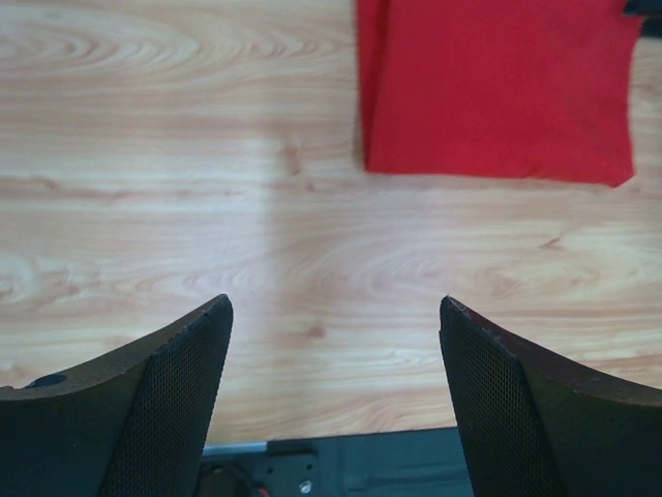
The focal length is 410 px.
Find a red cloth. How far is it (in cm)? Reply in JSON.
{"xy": [507, 88], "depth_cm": 36.7}
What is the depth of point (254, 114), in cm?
36.0
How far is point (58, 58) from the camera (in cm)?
33.1
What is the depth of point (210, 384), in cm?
12.1
